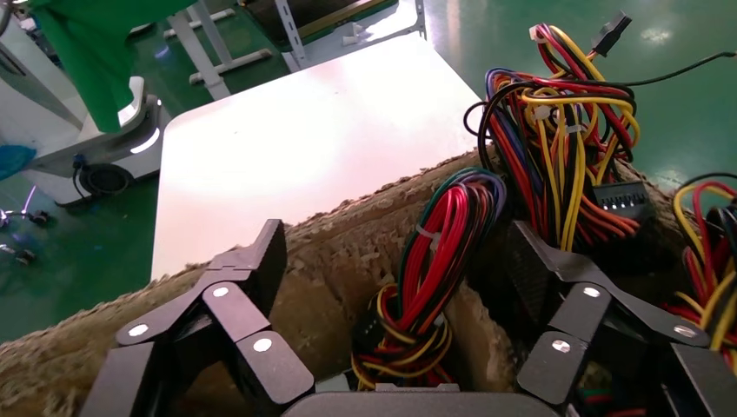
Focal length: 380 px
Checking: how far is the spot at pixel column 12, row 287 from my camera right now (mm)? Tell me briefly.

Estimated at 1521 millimeters.

Checking: how far is the power supply seen at column 406, row 347 from my camera right now (mm)? Tell me briefly.

Estimated at 191 millimeters.

Checking: how far is the spot at pixel column 506, row 49 from my camera right now (mm)? Tell me briefly.

Estimated at 1797 millimeters.

Checking: how far is the spot at pixel column 399, row 131 from my camera right now (mm)? Tell me briefly.

Estimated at 654 millimeters.

Checking: how far is the spot at pixel column 352, row 17 from my camera right now (mm)? Tell me briefly.

Estimated at 1463 millimeters.

Checking: how far is the spot at pixel column 454, row 144 from my camera right now (mm)? Tell me briefly.

Estimated at 612 millimeters.

What distance is there between the power supply seen at column 406, row 347 and the spot at pixel column 647, row 292 (mm)? Answer in a sentence.

My estimate is 109 millimeters.

